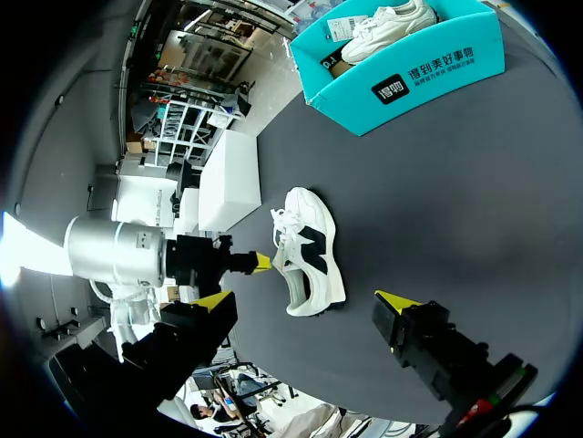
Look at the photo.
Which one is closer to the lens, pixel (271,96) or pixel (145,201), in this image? For pixel (271,96) versus pixel (145,201), closer to the camera is pixel (271,96).
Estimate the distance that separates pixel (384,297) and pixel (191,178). Pixel (191,178) lies at a distance from pixel (384,297) of about 388 cm.
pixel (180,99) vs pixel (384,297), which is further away Comparing how far pixel (180,99) and pixel (384,297) are from the camera, the farther is pixel (180,99).
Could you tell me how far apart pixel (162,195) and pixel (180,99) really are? The straight-line distance between pixel (162,195) and pixel (180,99) is 244 cm.
